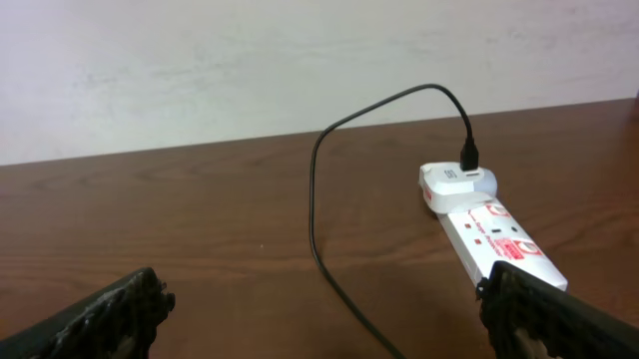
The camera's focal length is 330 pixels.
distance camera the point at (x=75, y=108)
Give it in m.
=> It's roughly 0.588 m from the lens.
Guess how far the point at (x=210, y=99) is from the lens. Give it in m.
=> 0.586 m, roughly.
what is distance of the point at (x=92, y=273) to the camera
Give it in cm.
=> About 35.9 cm.
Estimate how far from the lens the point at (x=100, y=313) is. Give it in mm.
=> It's 72 mm away.
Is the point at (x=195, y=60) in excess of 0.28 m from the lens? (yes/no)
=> Yes
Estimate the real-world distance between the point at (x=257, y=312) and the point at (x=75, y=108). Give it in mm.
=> My estimate is 552 mm.
